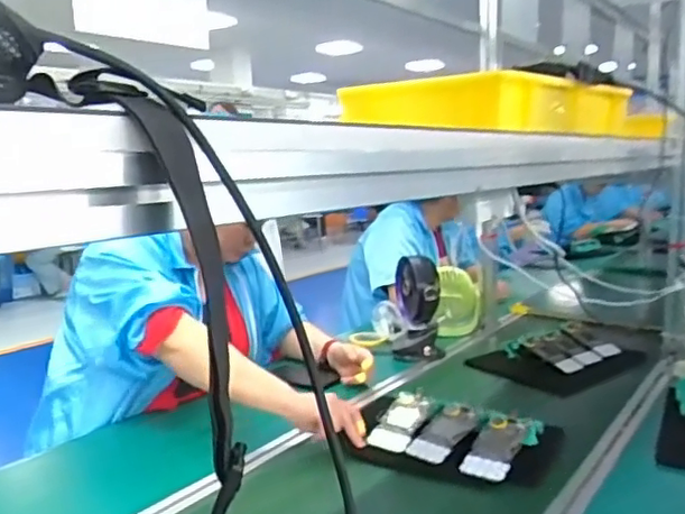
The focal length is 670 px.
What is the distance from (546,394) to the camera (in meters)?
1.529

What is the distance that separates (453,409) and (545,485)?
0.199 meters

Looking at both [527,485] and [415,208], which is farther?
[415,208]

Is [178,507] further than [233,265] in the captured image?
No

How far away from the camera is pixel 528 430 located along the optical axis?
1.107 m

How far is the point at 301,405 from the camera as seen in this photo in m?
1.158

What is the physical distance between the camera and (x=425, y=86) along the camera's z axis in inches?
37.89

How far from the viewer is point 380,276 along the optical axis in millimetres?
2331

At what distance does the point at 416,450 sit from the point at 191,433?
0.477 m

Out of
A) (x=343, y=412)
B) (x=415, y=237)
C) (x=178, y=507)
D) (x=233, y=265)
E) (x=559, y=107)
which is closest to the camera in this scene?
(x=178, y=507)

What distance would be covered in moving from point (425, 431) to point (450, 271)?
0.721 metres

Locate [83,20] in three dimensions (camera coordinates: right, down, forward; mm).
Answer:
(-313, -286, 807)

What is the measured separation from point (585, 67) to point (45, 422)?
120.0 centimetres

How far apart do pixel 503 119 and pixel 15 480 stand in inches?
41.90

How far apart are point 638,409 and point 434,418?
1.557ft

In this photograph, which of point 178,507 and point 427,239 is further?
point 427,239

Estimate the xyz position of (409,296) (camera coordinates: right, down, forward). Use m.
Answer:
(0.164, 0.097, 1.625)

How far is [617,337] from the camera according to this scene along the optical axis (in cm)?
197.0

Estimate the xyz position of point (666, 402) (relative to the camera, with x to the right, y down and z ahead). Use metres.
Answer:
(0.656, 0.294, 1.355)

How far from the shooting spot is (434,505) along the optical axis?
102.0 centimetres

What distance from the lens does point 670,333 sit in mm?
1754

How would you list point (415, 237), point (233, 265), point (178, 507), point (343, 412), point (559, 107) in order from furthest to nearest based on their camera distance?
point (415, 237) > point (233, 265) > point (343, 412) > point (559, 107) > point (178, 507)

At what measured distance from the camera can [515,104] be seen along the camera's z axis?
86.0cm
